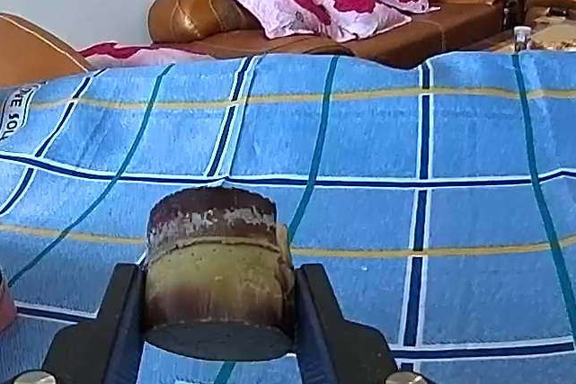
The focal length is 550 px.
the cut chunk @ (217,278) camera depth: 103 mm.
width across the cut chunk @ (217,278): 30 mm.
range to the bench @ (523,237): 271 mm.
